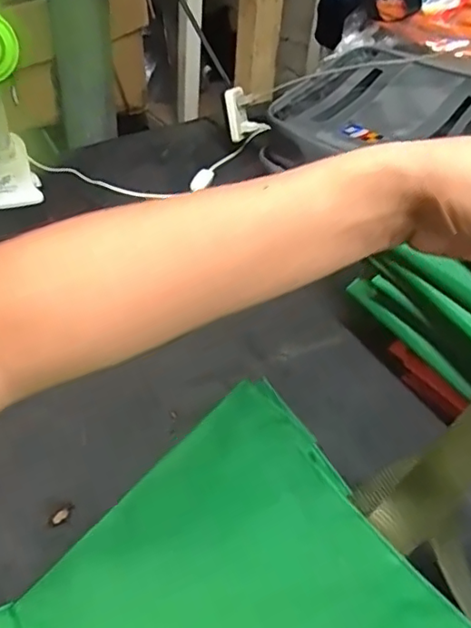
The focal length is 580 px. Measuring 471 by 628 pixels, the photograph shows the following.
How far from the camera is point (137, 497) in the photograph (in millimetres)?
378

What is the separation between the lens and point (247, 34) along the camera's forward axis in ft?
3.790

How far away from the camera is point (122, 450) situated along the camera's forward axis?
513mm

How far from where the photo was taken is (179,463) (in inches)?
14.43

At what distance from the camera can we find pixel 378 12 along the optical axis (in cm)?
84.5

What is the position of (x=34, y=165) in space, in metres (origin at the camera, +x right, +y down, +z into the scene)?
(-0.293, -0.217, 0.808)

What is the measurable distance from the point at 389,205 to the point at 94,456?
14.12 inches

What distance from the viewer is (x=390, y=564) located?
320 millimetres

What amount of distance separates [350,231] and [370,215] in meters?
0.011

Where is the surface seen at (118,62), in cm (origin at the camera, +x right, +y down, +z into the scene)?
(-26.9, -58.1, 126.8)

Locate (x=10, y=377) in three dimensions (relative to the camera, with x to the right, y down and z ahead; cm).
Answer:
(-9.9, 2.7, 25.1)

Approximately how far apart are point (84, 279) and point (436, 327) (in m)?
0.406

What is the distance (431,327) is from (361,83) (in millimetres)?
403

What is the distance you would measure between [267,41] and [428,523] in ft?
3.637

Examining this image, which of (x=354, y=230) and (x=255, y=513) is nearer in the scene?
(x=354, y=230)

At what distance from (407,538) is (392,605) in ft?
0.114

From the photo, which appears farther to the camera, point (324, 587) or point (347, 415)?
point (347, 415)

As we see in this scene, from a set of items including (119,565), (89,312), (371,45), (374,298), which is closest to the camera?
(89,312)

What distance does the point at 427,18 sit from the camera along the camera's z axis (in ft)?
2.680

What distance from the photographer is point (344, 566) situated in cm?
33.1

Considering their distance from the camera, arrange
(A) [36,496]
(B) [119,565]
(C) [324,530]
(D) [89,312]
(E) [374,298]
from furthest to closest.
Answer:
(E) [374,298], (A) [36,496], (B) [119,565], (C) [324,530], (D) [89,312]

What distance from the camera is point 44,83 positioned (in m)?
1.184

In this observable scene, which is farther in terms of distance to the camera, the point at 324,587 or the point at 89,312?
the point at 324,587
